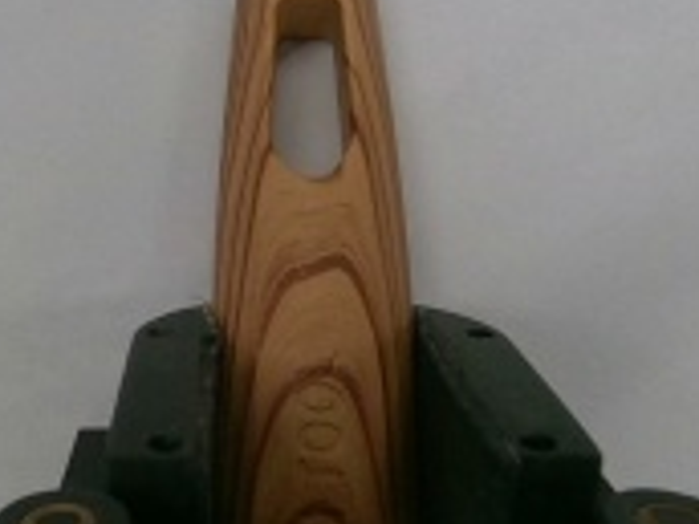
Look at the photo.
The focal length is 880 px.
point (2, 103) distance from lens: 11 cm
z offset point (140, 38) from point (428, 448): 2 cm
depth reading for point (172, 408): 7 cm
